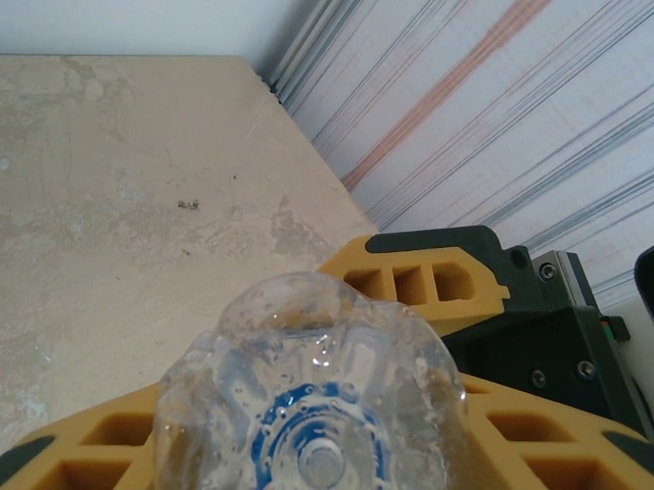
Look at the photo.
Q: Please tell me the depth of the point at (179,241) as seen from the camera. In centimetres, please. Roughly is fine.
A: About 49 cm from the camera.
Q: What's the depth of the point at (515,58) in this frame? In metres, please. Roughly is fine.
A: I'd say 0.60 m.
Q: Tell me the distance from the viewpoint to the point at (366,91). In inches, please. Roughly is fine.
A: 29 in.
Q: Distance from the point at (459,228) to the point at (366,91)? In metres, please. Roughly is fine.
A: About 0.70 m apart.
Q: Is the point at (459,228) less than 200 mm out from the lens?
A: yes
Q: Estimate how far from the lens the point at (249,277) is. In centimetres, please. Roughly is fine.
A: Looks like 53 cm.
